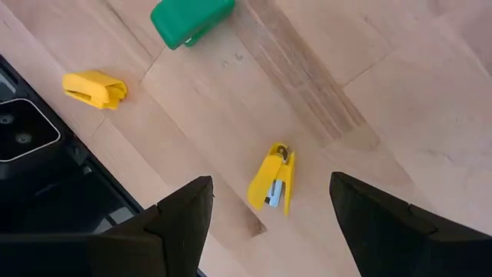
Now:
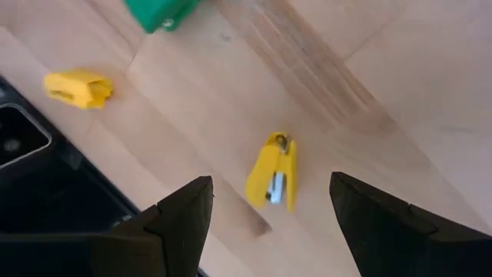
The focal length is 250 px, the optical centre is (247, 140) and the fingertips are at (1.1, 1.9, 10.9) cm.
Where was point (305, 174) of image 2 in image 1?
[301, 182]
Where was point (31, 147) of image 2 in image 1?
[43, 141]
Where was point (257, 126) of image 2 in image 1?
[260, 137]
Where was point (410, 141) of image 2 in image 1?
[394, 160]
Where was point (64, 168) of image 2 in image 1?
[69, 162]
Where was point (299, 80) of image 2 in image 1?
[302, 99]
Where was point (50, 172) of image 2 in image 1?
[54, 165]
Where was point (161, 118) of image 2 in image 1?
[170, 122]
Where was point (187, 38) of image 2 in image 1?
[203, 53]
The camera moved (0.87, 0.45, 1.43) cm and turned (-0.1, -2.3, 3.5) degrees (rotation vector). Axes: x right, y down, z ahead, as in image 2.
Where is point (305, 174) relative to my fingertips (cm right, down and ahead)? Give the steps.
In image 1: (301, 182)
Lens distortion: small
Corrected for the turn = (301, 182) rotated by (0.1, 2.3, -3.5) degrees = (314, 178)
Parallax in x = 314 - 305 = 9 px, too small to triangulate
Depth ≈ 13.6 cm
Right of the camera = (x - centre x) · depth / focal length = (305 - 247) · 13.6 / 250 = 3.2 cm
Down from the camera = (y - centre y) · depth / focal length = (174 - 140) · 13.6 / 250 = 1.8 cm
From the fingertips = (right, down, depth) - fingertips = (3.2, 1.8, 13.6) - (1.1, 1.9, 10.9) = (2.1, -0.1, 2.7) cm
Between the fingers? no
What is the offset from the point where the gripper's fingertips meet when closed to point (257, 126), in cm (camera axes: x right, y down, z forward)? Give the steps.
In image 1: (260, 137)
Lens distortion: small
Corrected for the turn = (260, 137) rotated by (0.1, 2.3, -3.5) degrees = (270, 135)
Parallax in x = 270 - 257 = 13 px
Pixels from centre = 270 - 247 = 23 px
Depth = (focal length · move right - pixels from centre · move ahead) / parallax = (250 · 0.87 - 23 · 1.43) / 13 = (217.5 - 32.89) / 13 = 184.61 / 13 = 14.2 cm
Right of the camera = (x - centre x) · depth / focal length = (257 - 247) · 14.2 / 250 = 0.6 cm
Down from the camera = (y - centre y) · depth / focal length = (126 - 140) · 14.2 / 250 = -0.8 cm
From the fingertips = (right, down, depth) - fingertips = (0.6, -0.8, 14.2) - (1.1, 1.9, 10.9) = (-0.5, -2.7, 3.3) cm
Between the fingers? no
